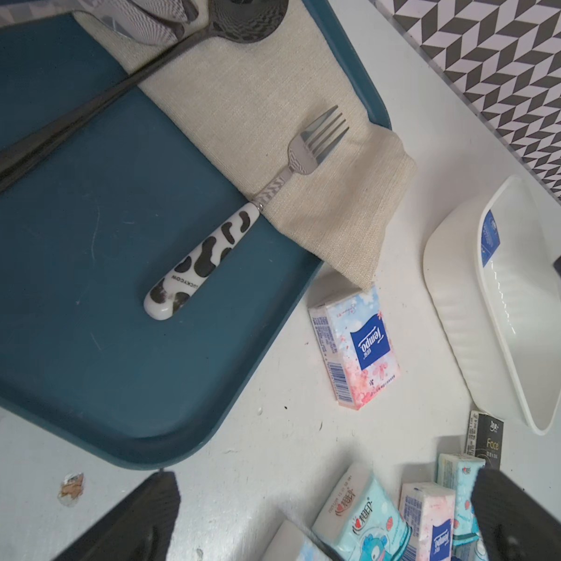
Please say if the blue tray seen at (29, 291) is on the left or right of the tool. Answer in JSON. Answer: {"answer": "left"}
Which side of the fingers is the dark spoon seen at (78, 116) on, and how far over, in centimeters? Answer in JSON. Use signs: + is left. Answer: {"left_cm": 10.7}
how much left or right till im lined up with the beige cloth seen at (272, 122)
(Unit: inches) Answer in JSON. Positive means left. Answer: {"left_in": 0.8}
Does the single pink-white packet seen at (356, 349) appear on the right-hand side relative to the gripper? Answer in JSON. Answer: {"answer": true}
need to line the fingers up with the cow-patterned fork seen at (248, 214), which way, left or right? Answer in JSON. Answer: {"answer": "left"}
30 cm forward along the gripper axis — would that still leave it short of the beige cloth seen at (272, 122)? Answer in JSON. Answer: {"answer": false}
